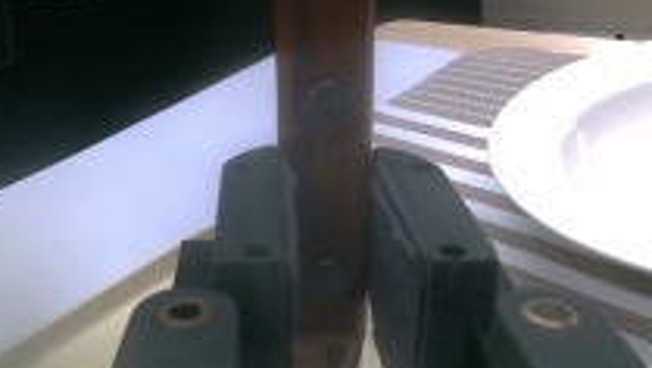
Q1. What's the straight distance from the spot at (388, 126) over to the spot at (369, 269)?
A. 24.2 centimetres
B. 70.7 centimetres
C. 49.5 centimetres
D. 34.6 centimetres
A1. D

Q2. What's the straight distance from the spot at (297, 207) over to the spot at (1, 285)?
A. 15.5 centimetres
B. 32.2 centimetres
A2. B

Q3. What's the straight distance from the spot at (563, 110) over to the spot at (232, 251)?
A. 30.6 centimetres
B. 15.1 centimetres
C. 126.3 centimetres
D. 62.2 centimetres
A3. A

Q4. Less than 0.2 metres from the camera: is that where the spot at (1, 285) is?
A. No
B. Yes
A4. A

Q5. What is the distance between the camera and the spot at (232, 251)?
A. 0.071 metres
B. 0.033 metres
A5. A

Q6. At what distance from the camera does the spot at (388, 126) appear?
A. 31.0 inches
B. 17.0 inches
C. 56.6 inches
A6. B

